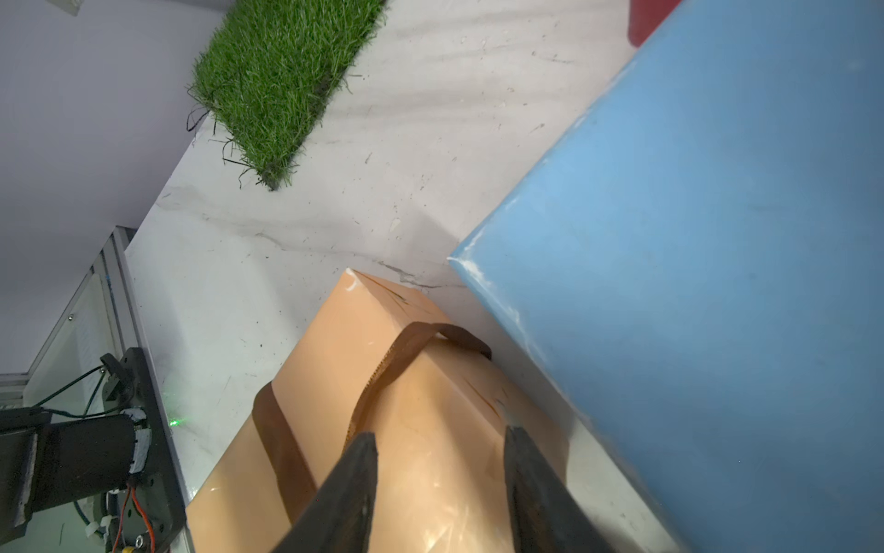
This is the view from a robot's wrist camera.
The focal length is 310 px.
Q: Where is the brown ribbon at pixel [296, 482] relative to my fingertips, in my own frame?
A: Reaching the brown ribbon at pixel [296, 482] means the fingers travel 6.5 centimeters to the left, 5.7 centimeters down and 2.4 centimeters forward.
